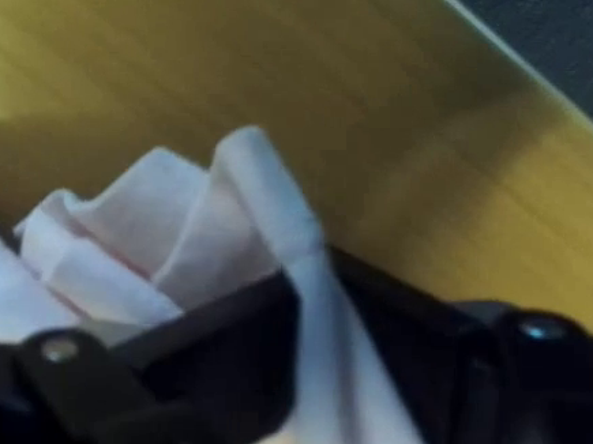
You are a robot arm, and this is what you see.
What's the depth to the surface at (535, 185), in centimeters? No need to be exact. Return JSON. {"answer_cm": 21}
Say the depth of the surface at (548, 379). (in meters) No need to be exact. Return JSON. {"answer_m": 0.12}
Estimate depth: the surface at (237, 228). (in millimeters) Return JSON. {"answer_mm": 179}
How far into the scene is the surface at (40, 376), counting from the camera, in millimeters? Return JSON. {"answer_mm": 113}
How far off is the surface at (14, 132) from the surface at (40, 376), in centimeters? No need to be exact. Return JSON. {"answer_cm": 8}
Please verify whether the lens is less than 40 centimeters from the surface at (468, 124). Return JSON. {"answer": true}
